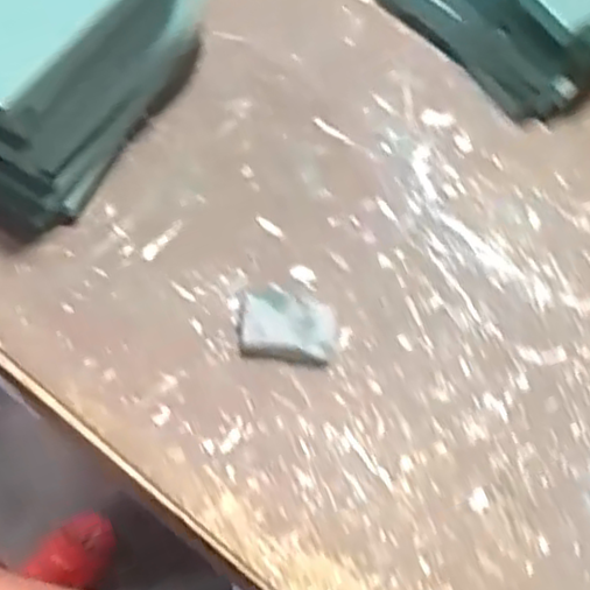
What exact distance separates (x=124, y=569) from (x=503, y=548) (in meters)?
0.923

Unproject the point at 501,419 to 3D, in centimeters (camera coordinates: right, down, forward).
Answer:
(12.0, 7.3, 46.2)

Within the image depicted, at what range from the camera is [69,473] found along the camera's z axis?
1.277 meters

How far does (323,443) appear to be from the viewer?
0.447 m

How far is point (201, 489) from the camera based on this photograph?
42.9 centimetres

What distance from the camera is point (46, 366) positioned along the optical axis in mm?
454

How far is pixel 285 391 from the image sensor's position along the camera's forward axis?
0.457 m

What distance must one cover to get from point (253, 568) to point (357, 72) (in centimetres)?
33.2

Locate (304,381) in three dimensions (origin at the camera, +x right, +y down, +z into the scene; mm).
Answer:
(6, 51, 461)

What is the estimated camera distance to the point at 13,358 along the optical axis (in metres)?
0.456

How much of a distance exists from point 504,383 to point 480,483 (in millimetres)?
62

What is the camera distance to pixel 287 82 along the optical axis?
1.786ft

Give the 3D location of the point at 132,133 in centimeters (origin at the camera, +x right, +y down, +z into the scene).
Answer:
(-10.5, -10.3, 51.4)

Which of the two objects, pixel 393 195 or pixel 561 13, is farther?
pixel 393 195

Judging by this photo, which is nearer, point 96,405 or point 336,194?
point 96,405

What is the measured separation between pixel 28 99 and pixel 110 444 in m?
0.188

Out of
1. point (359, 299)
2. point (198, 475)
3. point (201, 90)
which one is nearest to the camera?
point (198, 475)

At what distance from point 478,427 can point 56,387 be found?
243 millimetres

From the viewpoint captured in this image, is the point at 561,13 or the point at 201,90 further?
the point at 201,90

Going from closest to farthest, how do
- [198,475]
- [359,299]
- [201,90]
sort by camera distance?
[198,475] < [359,299] < [201,90]

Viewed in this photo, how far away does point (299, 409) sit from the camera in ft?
1.488

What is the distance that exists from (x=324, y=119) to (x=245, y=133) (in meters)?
0.054

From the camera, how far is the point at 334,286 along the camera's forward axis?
0.487 m
